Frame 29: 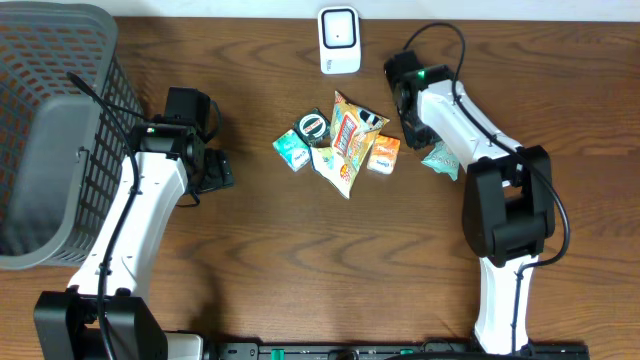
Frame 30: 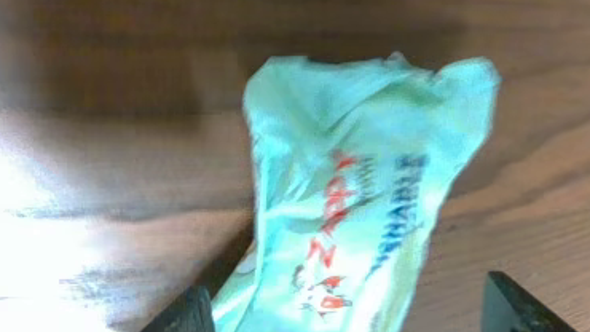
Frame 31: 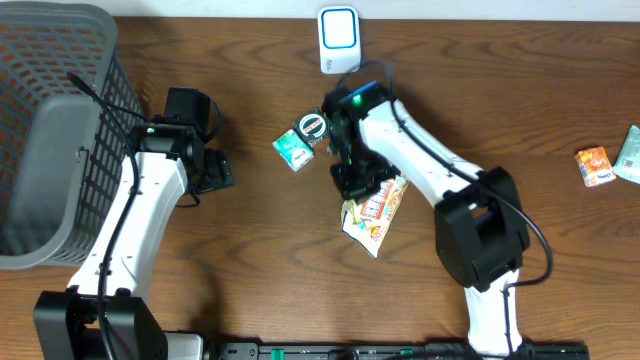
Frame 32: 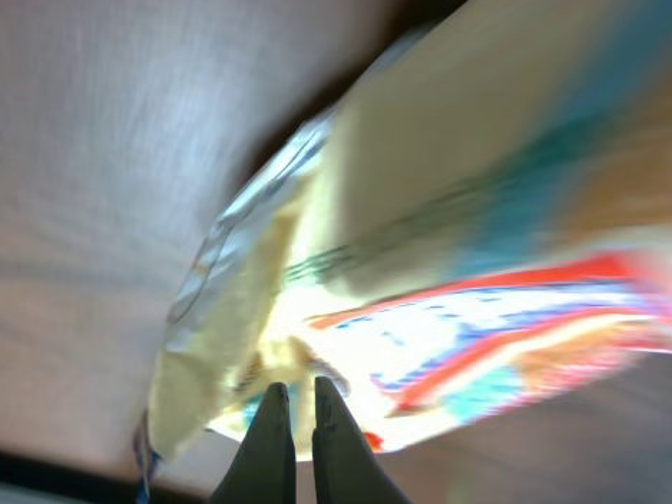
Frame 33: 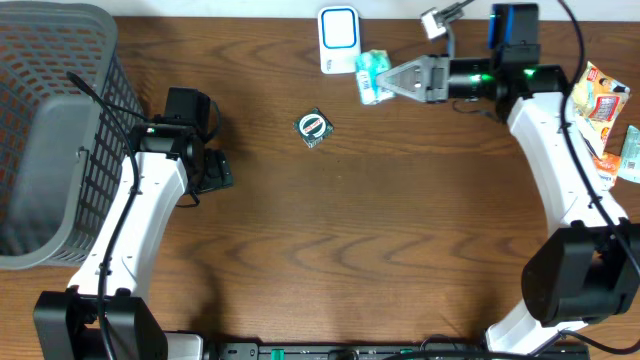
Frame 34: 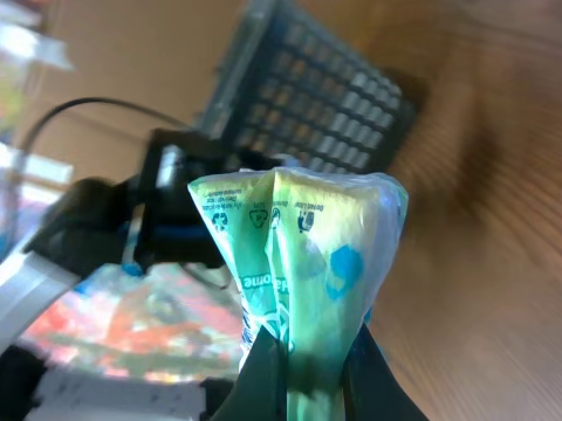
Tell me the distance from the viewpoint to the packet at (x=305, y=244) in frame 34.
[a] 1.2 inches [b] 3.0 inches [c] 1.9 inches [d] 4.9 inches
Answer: b
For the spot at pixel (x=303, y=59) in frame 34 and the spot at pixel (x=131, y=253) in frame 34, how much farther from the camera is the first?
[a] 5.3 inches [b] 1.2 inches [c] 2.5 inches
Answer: a
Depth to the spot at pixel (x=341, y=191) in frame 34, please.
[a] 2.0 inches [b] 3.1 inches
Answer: b
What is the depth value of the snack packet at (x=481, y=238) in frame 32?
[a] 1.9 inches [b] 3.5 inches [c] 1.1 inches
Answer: b
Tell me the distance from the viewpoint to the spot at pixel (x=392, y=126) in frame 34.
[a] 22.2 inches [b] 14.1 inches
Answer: a
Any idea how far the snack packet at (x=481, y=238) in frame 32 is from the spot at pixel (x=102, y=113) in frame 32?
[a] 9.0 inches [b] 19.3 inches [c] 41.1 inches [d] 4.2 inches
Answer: d
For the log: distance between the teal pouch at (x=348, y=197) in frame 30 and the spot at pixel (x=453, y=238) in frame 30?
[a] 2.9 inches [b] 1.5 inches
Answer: a
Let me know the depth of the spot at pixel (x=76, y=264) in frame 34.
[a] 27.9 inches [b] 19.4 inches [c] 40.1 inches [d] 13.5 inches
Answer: d
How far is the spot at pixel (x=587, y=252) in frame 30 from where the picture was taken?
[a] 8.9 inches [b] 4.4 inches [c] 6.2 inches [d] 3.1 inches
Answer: a
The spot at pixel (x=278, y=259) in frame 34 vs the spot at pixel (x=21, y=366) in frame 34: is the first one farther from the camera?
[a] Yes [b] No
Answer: b
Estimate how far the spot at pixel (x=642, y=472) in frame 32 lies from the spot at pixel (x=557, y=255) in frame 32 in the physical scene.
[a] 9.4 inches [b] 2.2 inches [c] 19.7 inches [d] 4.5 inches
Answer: a
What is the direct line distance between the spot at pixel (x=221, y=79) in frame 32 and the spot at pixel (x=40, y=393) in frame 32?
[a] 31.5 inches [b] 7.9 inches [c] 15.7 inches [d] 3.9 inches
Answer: b
